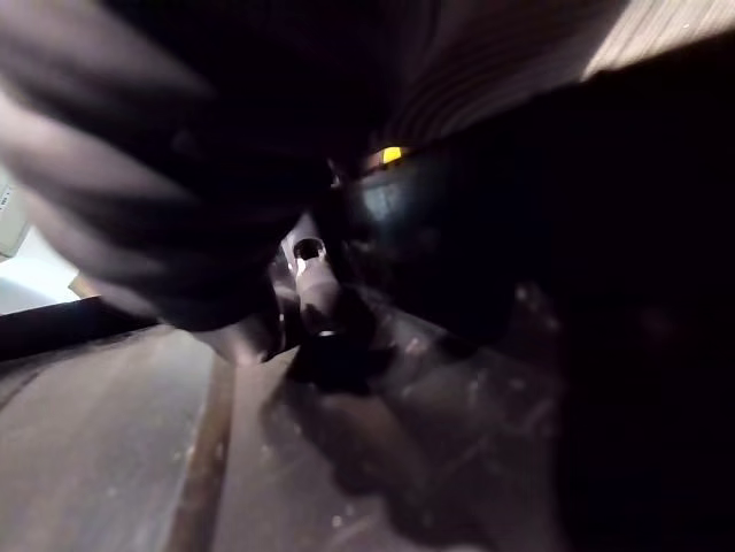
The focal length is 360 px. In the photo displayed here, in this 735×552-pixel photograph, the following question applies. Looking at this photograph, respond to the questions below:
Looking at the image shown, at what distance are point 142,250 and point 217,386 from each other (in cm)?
8.5

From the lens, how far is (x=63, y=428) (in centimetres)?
14.9

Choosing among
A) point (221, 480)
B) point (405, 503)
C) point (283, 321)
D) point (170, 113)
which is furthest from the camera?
point (283, 321)

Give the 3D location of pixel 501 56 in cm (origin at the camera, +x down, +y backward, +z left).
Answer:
(-5.4, -8.2, -3.5)

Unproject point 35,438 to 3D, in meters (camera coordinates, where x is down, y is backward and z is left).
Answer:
(0.058, -0.146, 0.127)

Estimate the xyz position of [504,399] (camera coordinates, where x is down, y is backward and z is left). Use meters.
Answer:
(0.024, -0.082, -0.035)

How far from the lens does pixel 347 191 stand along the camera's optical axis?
116 mm

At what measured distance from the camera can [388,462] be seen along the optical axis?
0.266 ft

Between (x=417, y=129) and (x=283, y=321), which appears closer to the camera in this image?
(x=417, y=129)

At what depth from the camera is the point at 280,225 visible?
0.244 ft

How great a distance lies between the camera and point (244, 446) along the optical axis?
0.11 meters

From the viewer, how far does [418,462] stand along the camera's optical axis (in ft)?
0.26

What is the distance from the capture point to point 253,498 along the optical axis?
0.09m

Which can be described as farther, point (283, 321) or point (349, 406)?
point (283, 321)

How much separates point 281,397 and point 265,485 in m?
0.03

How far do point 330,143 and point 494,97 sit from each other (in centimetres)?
5.4

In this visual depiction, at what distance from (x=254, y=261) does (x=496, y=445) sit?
0.217 ft

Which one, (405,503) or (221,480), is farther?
(221,480)

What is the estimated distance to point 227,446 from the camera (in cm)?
10.7

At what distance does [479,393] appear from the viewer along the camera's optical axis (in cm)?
8.5

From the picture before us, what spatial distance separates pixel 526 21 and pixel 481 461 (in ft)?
0.31

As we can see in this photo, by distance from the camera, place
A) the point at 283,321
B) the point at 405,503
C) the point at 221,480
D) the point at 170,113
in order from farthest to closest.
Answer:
the point at 283,321, the point at 221,480, the point at 405,503, the point at 170,113

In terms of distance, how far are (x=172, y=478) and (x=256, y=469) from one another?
26 mm
